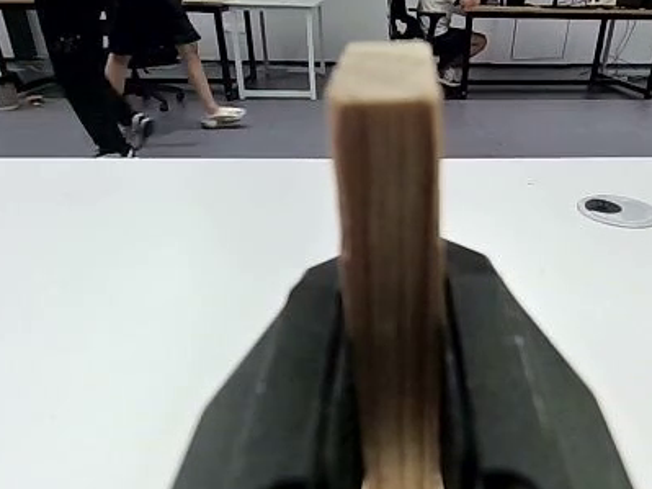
Could you check if the spot at pixel 365,285 is closer to the camera than 10 cm? Write 1 for yes and 0 for no. 1
Which is more close to camera, the spot at pixel 5,260 or the spot at pixel 379,203? The spot at pixel 379,203
Ranking the spot at pixel 366,367 and the spot at pixel 649,255 by distance from the camera, which comes out farther? The spot at pixel 649,255
How much distance lies between the spot at pixel 466,324 and the spot at pixel 366,367, point to point? 1.5 cm
what's the real distance the spot at pixel 471,344 to the spot at pixel 379,203 2.1 cm
